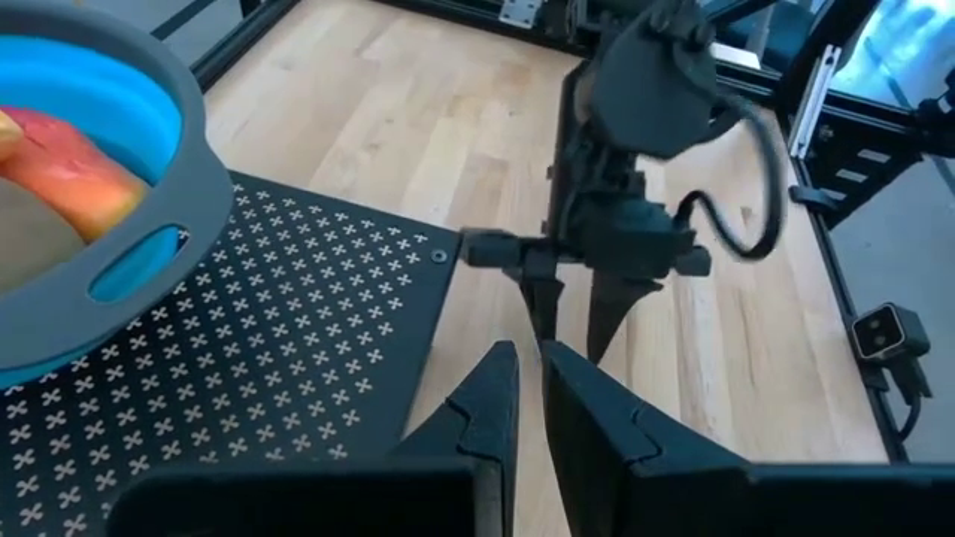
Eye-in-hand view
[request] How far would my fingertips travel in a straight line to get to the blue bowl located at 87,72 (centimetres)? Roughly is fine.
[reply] 26
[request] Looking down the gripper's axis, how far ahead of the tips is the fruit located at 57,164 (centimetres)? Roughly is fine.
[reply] 10
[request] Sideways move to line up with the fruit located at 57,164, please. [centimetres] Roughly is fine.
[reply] 19 to the left
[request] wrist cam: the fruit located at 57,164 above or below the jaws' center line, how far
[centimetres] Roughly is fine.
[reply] 3 up
